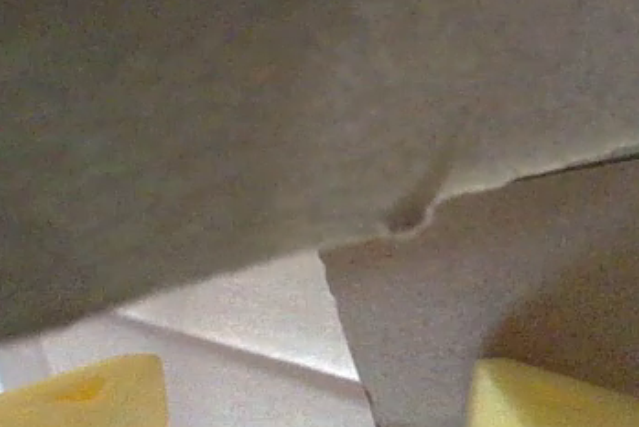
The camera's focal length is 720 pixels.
In the wrist view, how should the gripper be shifted to sit in line with the cardboard at (590, 273)? [millimeters] Answer: Right 32mm, up 20mm.
How far into the scene is the cardboard at (590, 273), counting from the camera? [millimeters] Answer: 84mm.
